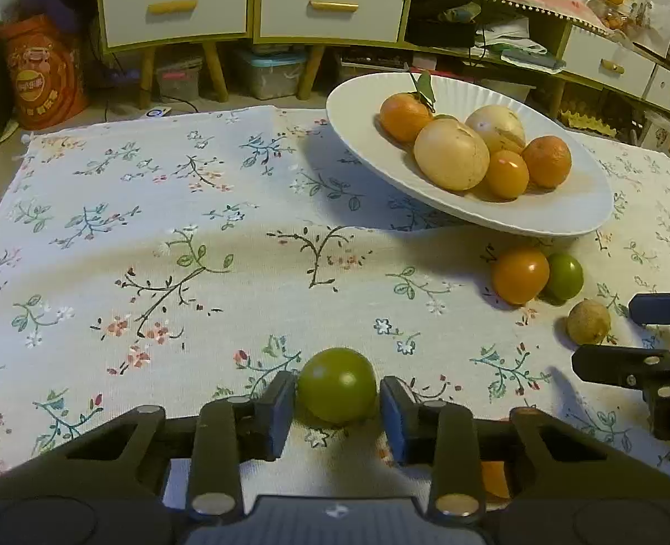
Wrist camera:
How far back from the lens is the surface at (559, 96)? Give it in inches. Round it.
47 in
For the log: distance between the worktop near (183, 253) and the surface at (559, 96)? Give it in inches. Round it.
57 in
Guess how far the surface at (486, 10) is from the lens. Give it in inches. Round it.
38 in
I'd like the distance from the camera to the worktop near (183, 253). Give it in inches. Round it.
8 in
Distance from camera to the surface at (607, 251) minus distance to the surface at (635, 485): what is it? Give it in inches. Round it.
8 in
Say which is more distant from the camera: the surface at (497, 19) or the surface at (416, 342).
the surface at (497, 19)
